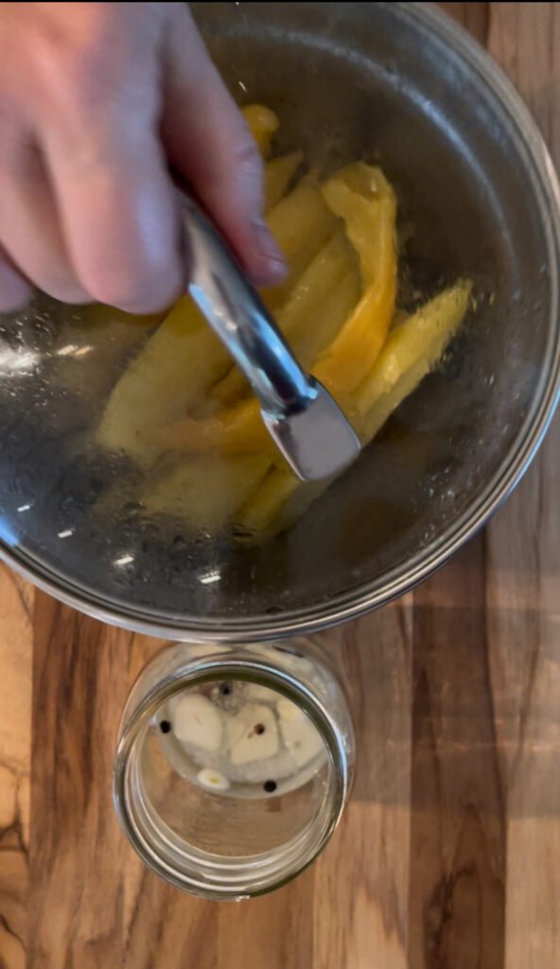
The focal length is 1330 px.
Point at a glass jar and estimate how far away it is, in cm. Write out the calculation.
Position in the image: (234, 764)
Endpoints: (185, 889), (282, 642)
Apparent size = √((282 − 185)² + (889 − 642)²) = 265 px
Physical size ≈ 9.7 cm
Distance = focal length × physical size / apparent size = 1330 × 9.7 / 265 = 48.7 cm
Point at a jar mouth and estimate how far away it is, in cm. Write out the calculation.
Position in the image: (269, 813)
Endpoints: (113, 794), (346, 796)
Apparent size = √((346 − 113)² + (796 − 794)²) = 233 px
Physical size ≈ 8.2 cm
Distance = focal length × physical size / apparent size = 1330 × 8.2 / 233 = 46.8 cm
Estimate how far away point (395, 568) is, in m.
0.420
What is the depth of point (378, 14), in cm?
43.5
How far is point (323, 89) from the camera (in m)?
0.442
